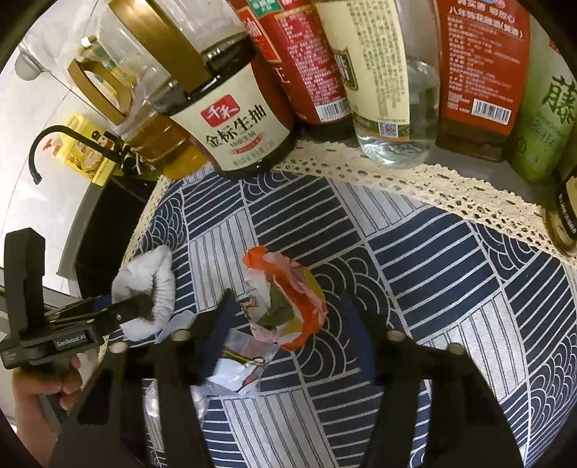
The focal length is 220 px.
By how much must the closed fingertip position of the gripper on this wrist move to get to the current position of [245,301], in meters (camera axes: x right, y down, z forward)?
(-0.032, 0.011, 0.032)

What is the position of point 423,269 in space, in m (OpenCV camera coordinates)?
(0.085, 0.019, 0.118)

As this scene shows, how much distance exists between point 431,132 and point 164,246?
0.790ft

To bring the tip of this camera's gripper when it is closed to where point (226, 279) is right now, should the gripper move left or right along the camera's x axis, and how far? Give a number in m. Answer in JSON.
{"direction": "left", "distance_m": 0.050}

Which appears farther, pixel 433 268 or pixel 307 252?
pixel 307 252

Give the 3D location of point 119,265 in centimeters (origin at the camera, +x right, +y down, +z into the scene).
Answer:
(-53.8, 8.7, 56.6)

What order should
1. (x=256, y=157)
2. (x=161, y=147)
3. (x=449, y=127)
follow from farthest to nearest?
(x=161, y=147), (x=256, y=157), (x=449, y=127)

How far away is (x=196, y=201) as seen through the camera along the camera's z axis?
0.227 m

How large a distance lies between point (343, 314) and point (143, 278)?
17.0 cm

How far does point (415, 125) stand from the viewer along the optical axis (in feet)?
0.344

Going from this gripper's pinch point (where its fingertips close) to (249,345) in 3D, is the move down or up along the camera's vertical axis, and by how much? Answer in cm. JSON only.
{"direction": "down", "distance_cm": 3.1}

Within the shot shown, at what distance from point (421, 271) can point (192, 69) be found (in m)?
0.193

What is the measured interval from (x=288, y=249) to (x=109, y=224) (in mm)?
652

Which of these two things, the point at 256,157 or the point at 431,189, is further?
the point at 256,157

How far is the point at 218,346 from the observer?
0.087 meters

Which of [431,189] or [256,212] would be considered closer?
[431,189]

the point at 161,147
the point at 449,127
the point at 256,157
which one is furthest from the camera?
the point at 161,147

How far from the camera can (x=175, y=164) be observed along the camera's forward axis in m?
0.240

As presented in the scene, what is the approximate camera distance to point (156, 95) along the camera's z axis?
0.421 ft

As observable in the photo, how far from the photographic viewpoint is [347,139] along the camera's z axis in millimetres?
175

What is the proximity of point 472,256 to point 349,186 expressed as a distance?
0.341 ft

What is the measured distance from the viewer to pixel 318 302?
0.116 m

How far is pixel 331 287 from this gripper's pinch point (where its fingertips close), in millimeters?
31

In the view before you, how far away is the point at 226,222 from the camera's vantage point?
0.197 metres

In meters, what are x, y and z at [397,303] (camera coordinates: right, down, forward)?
(0.068, 0.039, 0.118)

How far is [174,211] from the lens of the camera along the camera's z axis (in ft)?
0.779
